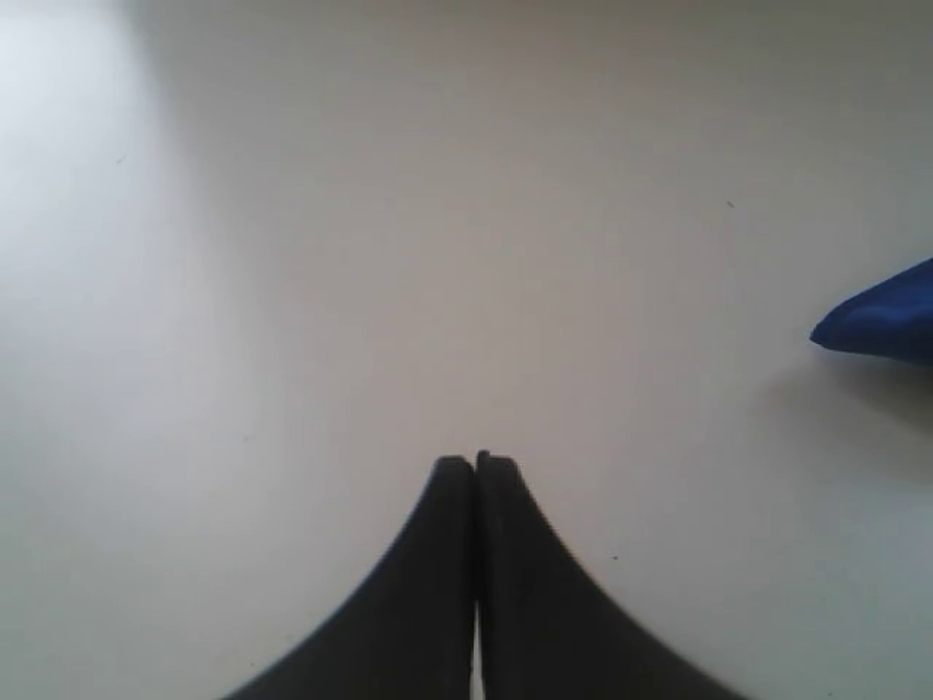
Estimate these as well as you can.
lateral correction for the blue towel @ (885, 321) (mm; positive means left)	-154
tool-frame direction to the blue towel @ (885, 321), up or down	down
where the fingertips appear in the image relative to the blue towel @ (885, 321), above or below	below
